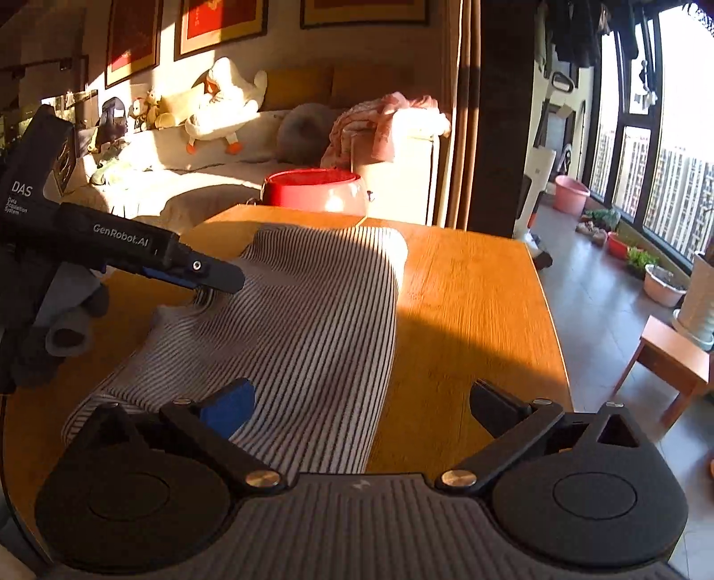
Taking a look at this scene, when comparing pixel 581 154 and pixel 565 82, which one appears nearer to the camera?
pixel 565 82

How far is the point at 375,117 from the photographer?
2.751 ft

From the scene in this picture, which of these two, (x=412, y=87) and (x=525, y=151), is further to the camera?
(x=412, y=87)

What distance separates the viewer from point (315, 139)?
137.7 cm

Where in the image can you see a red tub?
[317, 189]

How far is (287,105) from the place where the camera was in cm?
150.5

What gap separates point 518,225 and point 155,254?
5.648 feet

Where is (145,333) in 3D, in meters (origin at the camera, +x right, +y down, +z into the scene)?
(-0.218, 0.029, 0.287)

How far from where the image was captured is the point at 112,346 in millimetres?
267

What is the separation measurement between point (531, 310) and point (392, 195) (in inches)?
26.75

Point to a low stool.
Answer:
(670, 357)

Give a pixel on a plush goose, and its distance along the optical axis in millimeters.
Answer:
(223, 107), 1518 millimeters

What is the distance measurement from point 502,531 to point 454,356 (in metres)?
0.219

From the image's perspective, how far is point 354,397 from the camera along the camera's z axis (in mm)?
189

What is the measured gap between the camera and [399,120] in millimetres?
791

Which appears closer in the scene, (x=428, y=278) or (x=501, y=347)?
(x=501, y=347)

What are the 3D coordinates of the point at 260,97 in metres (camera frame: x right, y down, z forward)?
(-0.545, -1.122, 1.508)

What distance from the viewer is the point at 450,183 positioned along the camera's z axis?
40.94 inches

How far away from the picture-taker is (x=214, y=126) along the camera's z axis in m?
1.505

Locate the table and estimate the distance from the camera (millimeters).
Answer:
(482,321), 293 millimeters

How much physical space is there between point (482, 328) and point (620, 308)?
149.9 cm
